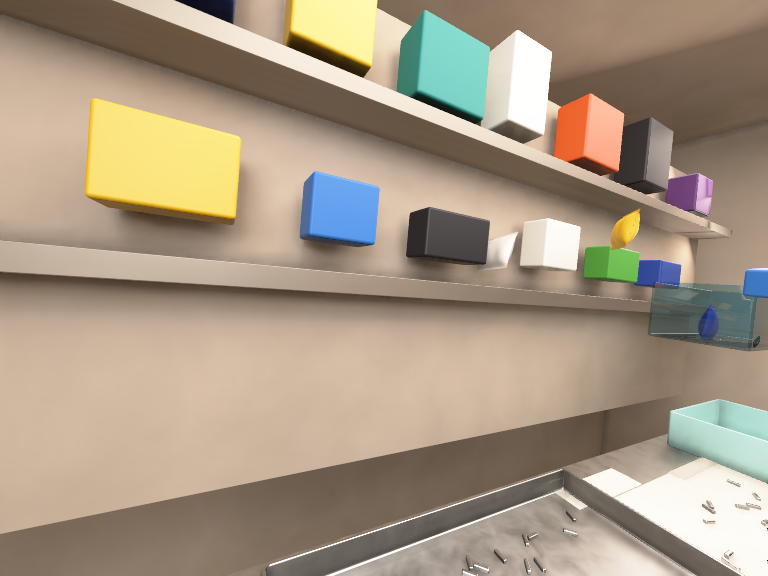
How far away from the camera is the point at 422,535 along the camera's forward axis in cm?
62.8

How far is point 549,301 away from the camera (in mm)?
1075

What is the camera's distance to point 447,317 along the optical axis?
1014 mm

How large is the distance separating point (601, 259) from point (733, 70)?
131.3cm

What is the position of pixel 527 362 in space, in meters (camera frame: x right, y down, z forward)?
(0.562, 0.292, 1.207)

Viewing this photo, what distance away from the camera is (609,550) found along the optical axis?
0.64 metres

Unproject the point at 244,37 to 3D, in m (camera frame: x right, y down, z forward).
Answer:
(-0.258, -0.463, 0.570)

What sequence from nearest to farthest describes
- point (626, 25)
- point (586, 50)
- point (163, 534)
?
point (163, 534) → point (626, 25) → point (586, 50)

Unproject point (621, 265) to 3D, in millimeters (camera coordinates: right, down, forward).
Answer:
(938, -89, 1216)

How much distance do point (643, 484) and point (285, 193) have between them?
1.29 m

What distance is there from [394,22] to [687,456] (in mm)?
1722

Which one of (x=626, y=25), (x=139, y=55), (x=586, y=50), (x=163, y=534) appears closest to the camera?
(x=139, y=55)

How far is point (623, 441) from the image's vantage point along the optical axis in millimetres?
2406

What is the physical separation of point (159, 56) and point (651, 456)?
178.6 cm

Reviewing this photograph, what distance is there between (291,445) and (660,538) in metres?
0.85

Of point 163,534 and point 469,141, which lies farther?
point 163,534

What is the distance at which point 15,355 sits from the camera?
56.4 cm

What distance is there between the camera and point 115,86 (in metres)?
0.60

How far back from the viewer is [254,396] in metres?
0.76

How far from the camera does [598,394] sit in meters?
1.45

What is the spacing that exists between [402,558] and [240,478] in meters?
0.42

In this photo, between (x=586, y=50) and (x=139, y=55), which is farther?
(x=586, y=50)
